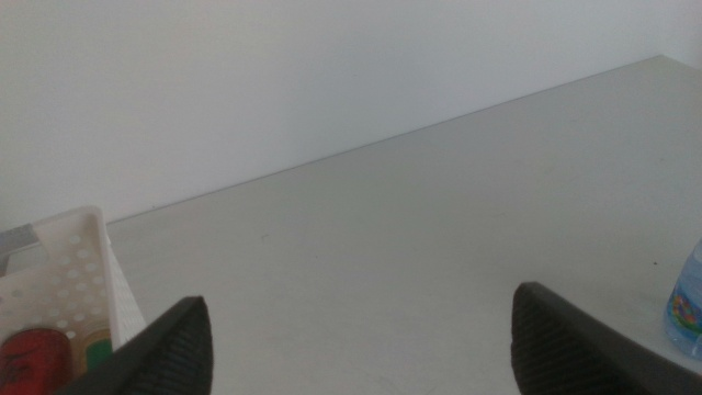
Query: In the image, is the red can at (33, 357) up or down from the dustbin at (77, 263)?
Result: down
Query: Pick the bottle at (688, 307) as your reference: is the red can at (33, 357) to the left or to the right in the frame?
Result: left
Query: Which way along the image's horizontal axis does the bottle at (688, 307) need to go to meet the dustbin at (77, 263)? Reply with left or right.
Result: left
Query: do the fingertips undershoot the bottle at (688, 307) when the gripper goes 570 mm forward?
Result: nope
